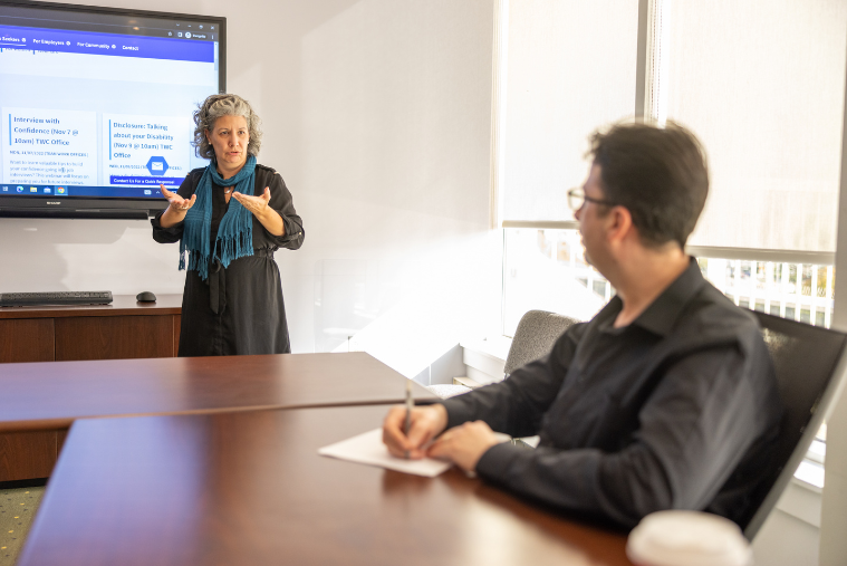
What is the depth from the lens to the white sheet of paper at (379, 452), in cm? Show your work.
Opposite edges: (327, 445), (446, 470)
Actual span parallel to the image plane: about 21.7 cm
Span in pixels = sqrt((446 - 327)^2 + (470 - 445)^2) = 122 px
Focal length: about 690 px
Distance = focal length * actual span / span in pixels = 690 * 21.7 / 122 = 122.7 cm
